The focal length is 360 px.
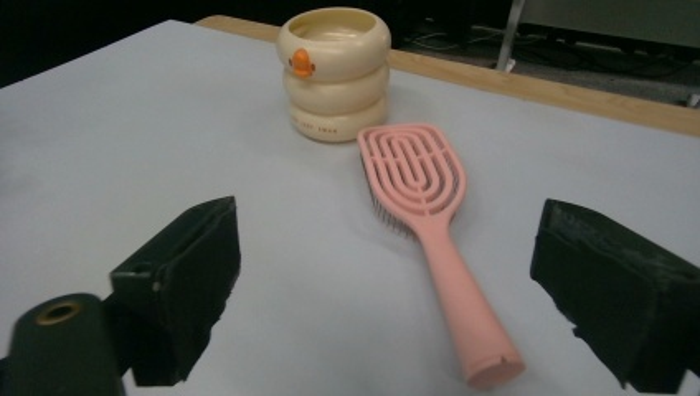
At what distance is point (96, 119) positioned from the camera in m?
0.408

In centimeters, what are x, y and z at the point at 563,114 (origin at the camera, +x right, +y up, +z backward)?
(22.3, 8.6, -37.2)

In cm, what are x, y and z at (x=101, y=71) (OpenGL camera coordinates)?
(-34.6, 17.6, -49.7)

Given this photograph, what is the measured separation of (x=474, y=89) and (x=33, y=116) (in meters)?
0.517

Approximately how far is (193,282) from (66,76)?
0.583 m

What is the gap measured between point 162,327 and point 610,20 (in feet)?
5.815

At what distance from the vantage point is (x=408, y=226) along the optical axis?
27.6 centimetres

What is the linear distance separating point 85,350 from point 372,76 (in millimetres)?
301

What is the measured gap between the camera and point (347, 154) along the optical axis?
34.2cm

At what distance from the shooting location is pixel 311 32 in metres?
0.346

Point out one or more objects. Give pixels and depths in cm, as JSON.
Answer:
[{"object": "cream ringed cup", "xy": [335, 70], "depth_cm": 29.5}]

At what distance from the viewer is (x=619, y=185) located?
0.294 meters

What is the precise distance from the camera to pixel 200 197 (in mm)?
310

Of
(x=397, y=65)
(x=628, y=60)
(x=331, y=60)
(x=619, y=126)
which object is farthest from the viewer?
(x=628, y=60)

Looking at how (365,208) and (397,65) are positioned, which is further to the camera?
(397,65)

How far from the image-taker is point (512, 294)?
0.761 feet

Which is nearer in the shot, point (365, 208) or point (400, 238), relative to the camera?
point (400, 238)

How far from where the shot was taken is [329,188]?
0.309 m
